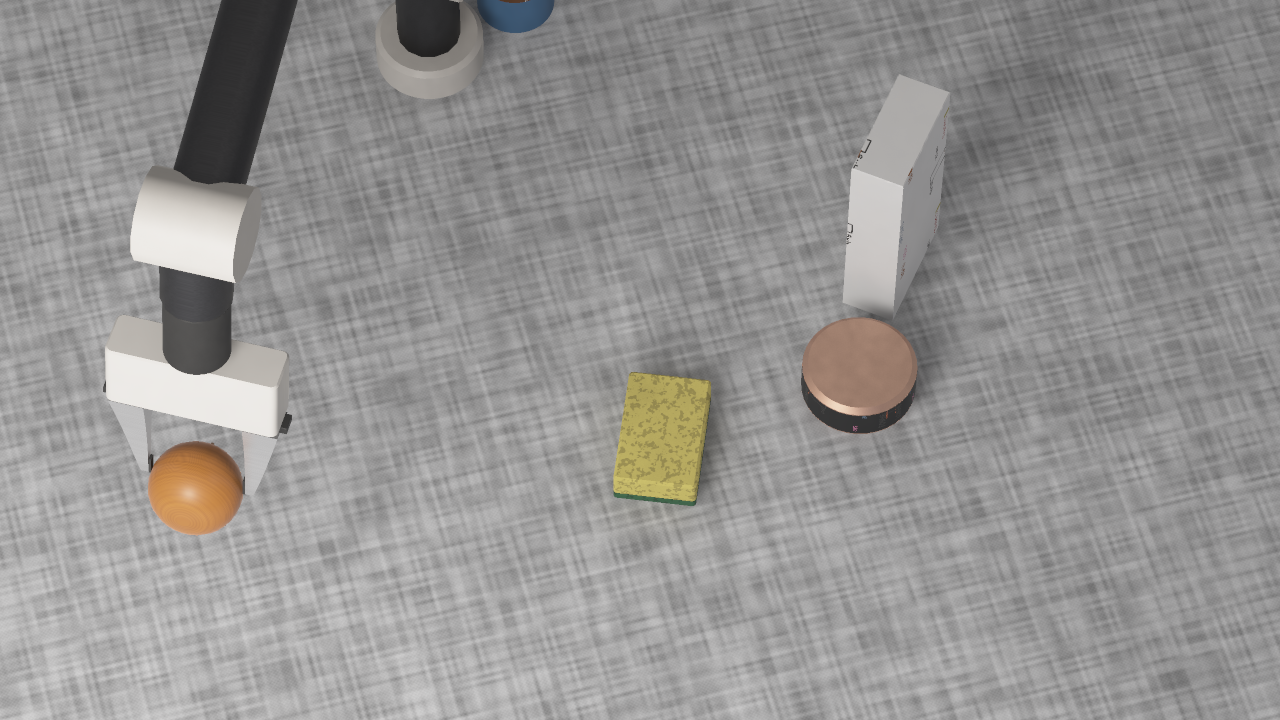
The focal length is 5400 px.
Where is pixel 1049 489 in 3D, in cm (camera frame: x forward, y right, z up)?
(396.0, 30.0, -9.5)

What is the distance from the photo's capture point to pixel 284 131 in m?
4.124

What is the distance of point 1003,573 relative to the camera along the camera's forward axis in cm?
392.2

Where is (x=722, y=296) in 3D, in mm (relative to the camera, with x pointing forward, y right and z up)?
(4047, 62, 48)

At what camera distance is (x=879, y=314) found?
403.6 centimetres

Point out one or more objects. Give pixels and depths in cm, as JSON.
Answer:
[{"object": "can", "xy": [859, 375], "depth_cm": 397.0}]

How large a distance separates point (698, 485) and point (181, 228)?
654mm

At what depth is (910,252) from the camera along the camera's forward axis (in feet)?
13.139

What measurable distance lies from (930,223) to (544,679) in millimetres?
469

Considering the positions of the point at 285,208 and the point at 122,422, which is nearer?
the point at 122,422

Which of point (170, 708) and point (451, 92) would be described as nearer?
point (170, 708)

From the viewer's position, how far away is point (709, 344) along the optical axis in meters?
4.025

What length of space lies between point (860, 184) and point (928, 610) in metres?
0.312

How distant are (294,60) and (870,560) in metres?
0.619

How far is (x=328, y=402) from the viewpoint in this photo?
399.7 cm

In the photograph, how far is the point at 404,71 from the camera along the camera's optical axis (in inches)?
162.00

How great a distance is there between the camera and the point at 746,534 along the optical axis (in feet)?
12.923

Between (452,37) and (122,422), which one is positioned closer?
(122,422)
